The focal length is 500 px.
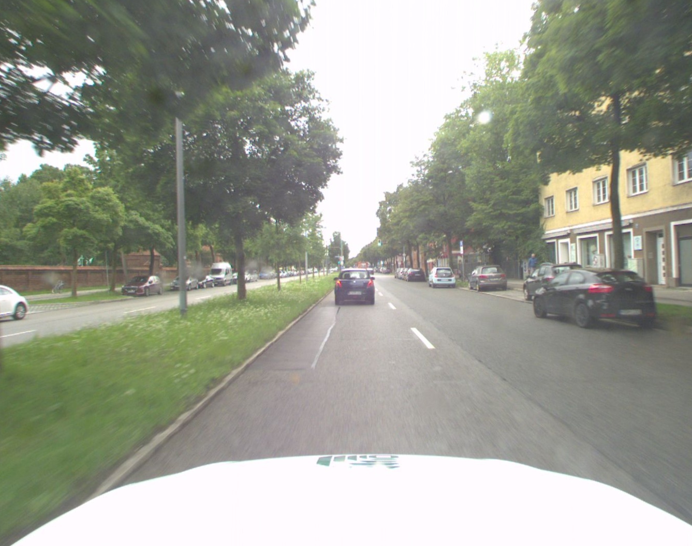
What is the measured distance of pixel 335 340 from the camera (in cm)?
1030

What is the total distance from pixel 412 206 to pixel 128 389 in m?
38.4

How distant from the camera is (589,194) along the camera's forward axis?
29.3 m

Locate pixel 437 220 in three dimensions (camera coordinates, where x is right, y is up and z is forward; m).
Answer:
(7.99, 4.52, 43.26)

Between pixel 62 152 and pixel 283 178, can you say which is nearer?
pixel 62 152

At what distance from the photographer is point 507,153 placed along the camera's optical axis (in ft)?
53.8

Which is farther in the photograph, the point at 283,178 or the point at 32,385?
the point at 283,178

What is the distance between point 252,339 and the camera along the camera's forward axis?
9008mm

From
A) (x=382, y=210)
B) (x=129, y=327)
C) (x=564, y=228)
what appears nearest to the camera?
(x=129, y=327)

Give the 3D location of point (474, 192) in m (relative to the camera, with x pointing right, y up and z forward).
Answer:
(10.21, 6.32, 39.59)

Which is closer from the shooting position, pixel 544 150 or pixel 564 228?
pixel 544 150

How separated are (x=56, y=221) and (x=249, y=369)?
88.5ft

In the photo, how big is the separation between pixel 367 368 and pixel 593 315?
6974 mm

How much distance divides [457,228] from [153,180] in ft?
105

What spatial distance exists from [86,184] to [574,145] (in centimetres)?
2829

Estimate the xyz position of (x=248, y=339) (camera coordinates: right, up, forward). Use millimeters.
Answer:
(-1754, -1184, 9145)

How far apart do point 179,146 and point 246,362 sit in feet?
22.1

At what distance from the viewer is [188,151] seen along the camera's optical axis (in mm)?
14601

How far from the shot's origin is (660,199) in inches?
896

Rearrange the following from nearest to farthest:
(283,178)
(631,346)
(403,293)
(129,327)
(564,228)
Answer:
(631,346) → (129,327) → (283,178) → (403,293) → (564,228)

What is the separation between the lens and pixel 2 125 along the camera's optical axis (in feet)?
19.5

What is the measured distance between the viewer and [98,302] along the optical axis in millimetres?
31161

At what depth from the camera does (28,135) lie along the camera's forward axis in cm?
756
